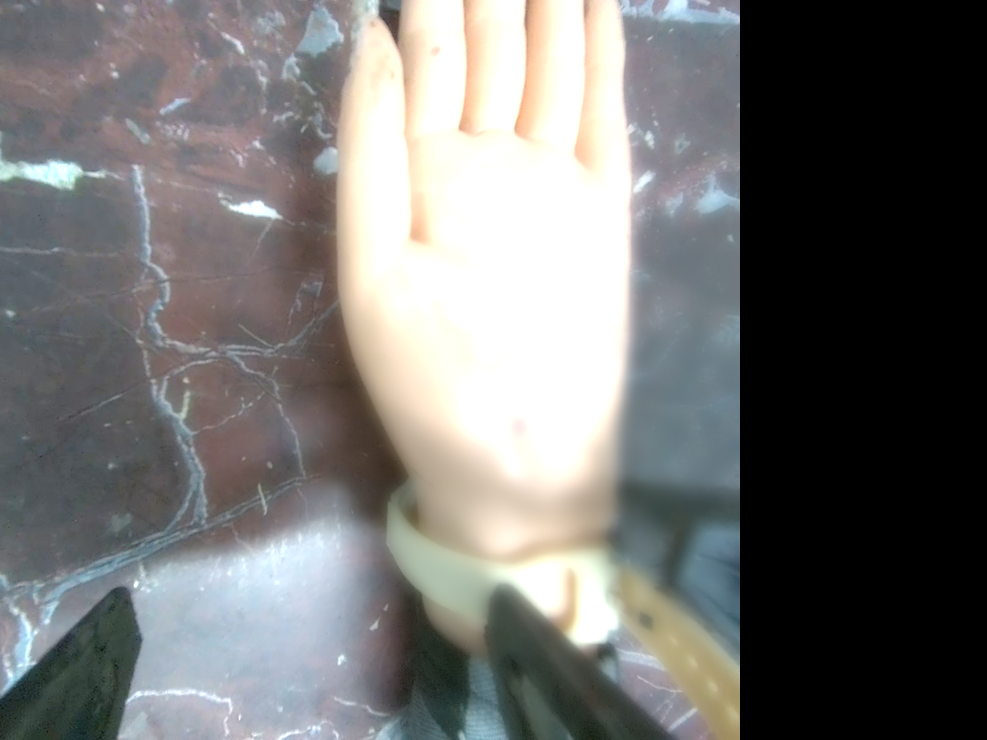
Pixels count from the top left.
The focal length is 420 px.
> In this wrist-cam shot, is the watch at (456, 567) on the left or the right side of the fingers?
Right.
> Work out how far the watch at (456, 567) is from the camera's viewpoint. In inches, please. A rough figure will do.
Roughly 4 in.
